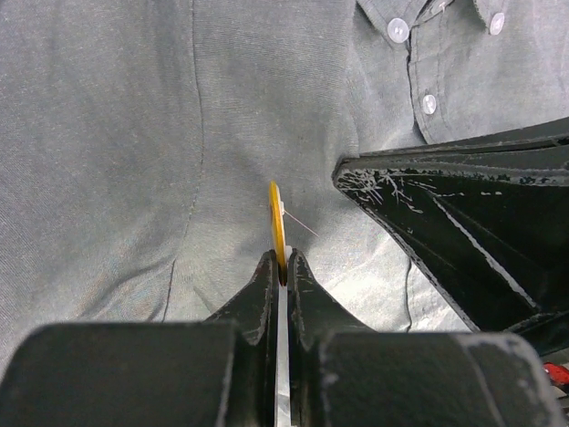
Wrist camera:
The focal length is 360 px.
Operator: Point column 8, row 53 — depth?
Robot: Approximately 13.1 centimetres.
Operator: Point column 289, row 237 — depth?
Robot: Approximately 20.6 centimetres.
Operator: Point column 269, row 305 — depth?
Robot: Approximately 9.2 centimetres.
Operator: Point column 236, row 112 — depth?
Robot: Approximately 17.3 centimetres.
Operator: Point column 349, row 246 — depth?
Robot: Approximately 22.9 centimetres.
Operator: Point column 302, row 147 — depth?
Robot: Approximately 19.3 centimetres.
